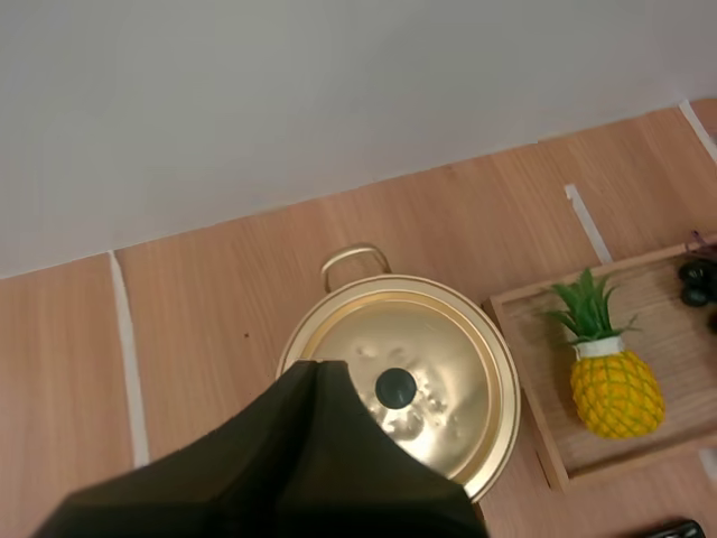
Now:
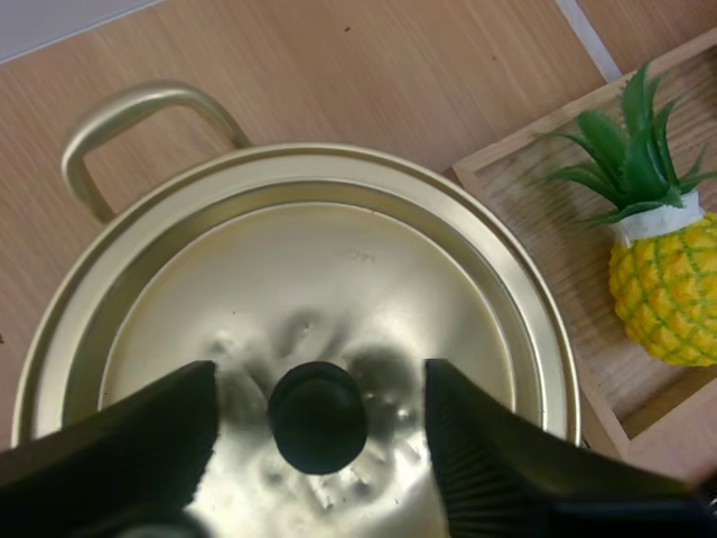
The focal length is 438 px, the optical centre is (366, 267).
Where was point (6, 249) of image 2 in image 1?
[260, 292]
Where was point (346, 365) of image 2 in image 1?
[414, 374]
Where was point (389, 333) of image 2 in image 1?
[436, 367]
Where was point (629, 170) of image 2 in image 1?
[579, 318]
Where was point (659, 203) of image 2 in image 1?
[594, 338]
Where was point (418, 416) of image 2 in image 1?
[440, 407]
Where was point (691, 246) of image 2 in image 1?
[608, 365]
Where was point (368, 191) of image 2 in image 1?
[438, 302]
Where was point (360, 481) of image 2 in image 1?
[407, 427]
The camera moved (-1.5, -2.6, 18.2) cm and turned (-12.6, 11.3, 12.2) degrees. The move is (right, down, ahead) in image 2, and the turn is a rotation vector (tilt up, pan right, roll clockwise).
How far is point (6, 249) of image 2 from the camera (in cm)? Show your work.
Same point in image 1: (260, 292)
Lens distortion: small
Without the rotation = (260, 292) rotated by (12.6, -11.3, -12.2) degrees = (160, 227)
Shift in x = 160 − 6 = 154 px
Pixels from centre = 160 − 366 = -206 px
Depth = (focal length × move right − pixels from centre × move ahead) / shift = (438 × (-1.5) − (-206) × 18.2) / 154 = (-657 − (-3749.2)) / 154 = 3092.2 / 154 = 20.1 cm
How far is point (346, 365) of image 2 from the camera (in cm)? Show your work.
Same point in image 1: (414, 374)
Lens distortion: small
Without the rotation = (414, 374) rotated by (12.6, -11.3, -12.2) degrees = (338, 273)
Shift in y = 273 − 365 = -92 px
Pixels from centre = 273 − 267 = 6 px
Depth = (focal length × move down − pixels from centre × move ahead) / shift = (438 × (-2.6) − 6 × 18.2) / (-92) = (-1138.8 − 109.2) / (-92) = -1248 / (-92) = 13.6 cm
